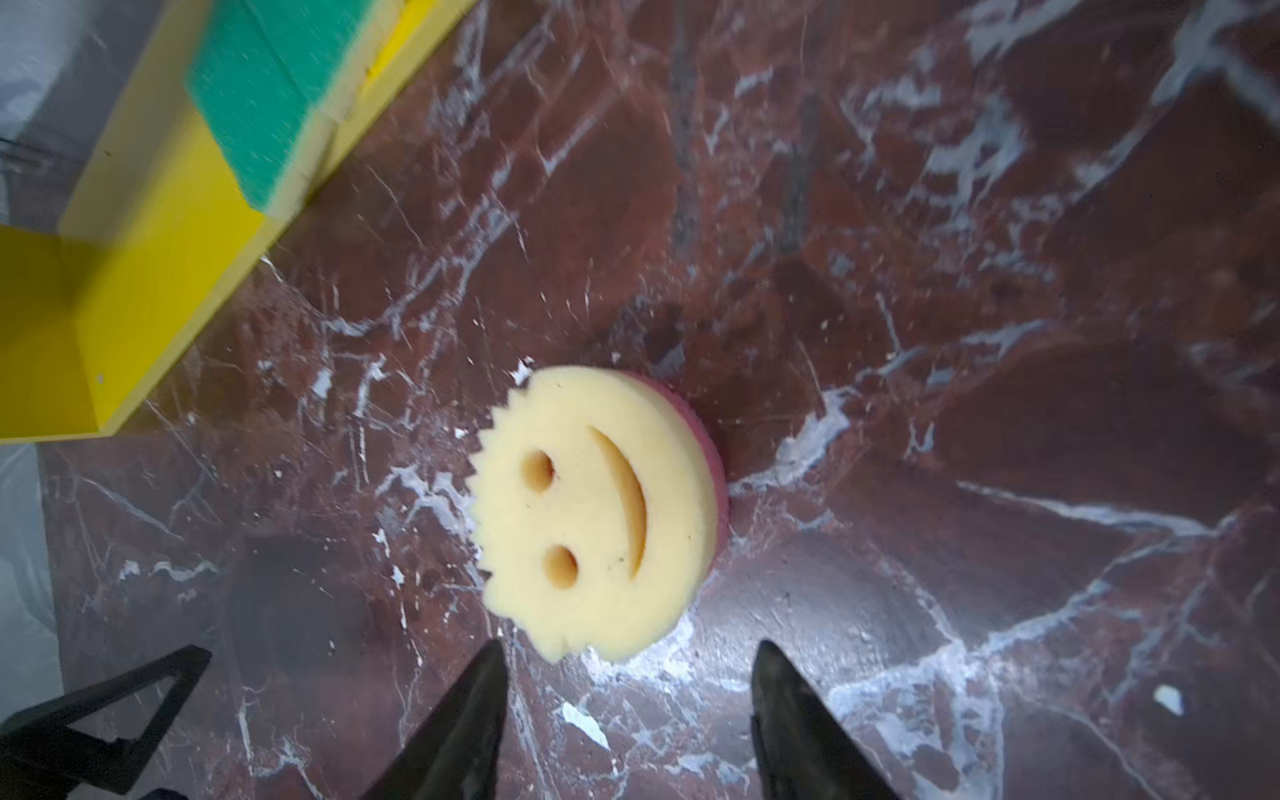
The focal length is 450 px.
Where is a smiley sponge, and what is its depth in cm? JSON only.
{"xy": [597, 481], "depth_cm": 15.6}
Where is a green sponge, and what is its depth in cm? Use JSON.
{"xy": [282, 62], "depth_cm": 24.0}
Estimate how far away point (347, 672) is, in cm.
28.7
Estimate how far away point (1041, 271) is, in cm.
13.6
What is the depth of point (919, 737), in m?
0.153
